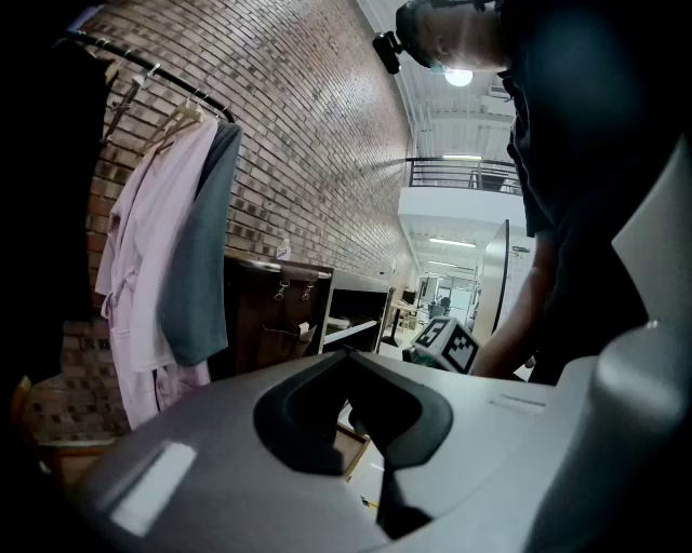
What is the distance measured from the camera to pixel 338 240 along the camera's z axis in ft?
4.804

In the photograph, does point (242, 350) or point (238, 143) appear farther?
point (242, 350)

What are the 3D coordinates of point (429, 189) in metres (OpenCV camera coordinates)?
(1.667, -1.690, 2.809)

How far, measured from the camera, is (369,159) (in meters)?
1.711

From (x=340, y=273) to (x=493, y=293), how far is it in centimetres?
154.4

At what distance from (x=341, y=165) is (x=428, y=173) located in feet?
9.391

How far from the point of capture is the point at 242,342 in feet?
1.325

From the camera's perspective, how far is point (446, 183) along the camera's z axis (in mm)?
2906

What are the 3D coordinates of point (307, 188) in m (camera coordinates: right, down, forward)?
(-0.256, -0.584, 1.013)

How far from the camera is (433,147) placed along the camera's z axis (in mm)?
3629

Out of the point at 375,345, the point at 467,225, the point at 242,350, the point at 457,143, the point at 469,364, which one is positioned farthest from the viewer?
the point at 457,143

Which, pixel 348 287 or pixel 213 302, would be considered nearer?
pixel 213 302

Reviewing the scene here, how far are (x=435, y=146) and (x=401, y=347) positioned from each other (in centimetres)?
532.8

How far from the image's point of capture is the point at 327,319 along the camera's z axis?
624 mm

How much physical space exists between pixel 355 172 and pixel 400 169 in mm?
2122

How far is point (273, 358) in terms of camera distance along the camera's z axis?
45.0 cm

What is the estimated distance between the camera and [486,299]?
4.720ft

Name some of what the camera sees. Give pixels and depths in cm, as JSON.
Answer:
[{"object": "brick wall", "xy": [315, 130], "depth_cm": 93.1}]
